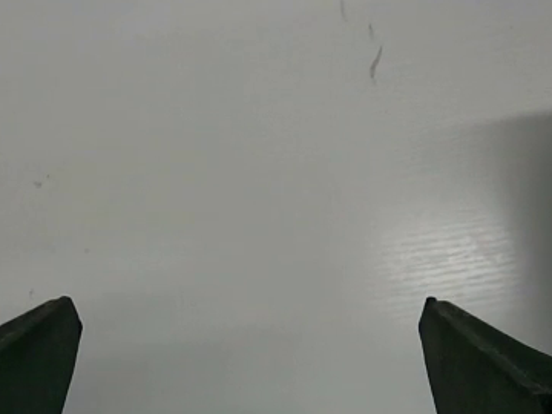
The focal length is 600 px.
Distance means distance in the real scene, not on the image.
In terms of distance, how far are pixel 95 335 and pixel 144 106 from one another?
0.459 feet

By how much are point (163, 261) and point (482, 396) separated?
0.875ft

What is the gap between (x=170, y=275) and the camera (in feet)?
1.152

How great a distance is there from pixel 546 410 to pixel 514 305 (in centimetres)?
27.3

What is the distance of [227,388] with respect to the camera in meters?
0.339

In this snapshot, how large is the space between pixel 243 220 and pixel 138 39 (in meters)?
0.131

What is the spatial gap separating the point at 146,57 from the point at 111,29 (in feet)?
0.098

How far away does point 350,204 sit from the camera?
1.149 feet

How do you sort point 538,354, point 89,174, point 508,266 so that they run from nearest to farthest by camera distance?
point 538,354, point 508,266, point 89,174

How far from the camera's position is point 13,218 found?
36.3 centimetres

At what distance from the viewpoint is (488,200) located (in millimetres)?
345

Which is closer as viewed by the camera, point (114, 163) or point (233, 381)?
point (233, 381)

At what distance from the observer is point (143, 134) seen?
365 millimetres

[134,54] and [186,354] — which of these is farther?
[134,54]

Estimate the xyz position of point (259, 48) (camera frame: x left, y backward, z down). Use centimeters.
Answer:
(1.0, -36.9, -9.6)

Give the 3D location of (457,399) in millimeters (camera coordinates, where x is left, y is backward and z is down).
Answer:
(-37, -121, 40)

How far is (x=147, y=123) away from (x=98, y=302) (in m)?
0.111

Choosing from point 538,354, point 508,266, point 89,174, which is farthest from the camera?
point 89,174

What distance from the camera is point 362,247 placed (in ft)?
1.135

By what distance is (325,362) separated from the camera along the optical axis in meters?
0.337

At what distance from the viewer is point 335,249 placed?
0.347 metres

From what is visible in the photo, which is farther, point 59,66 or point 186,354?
point 59,66

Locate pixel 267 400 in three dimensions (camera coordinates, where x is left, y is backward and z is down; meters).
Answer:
(0.005, -0.336, 0.110)
